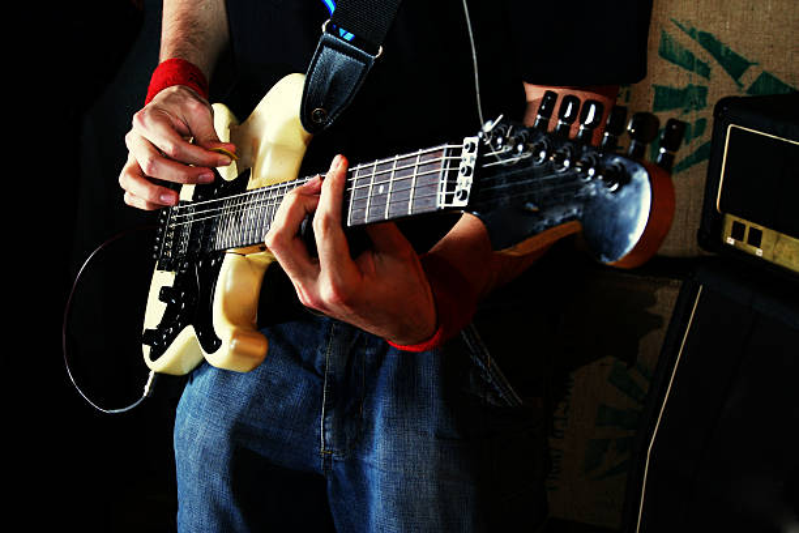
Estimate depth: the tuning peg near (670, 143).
102.2 centimeters
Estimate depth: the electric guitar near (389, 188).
117.8 centimeters
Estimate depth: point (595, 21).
135.0 centimeters
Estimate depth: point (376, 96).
152.8 centimeters
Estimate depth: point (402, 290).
126.8 centimeters
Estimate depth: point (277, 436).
146.3 centimeters
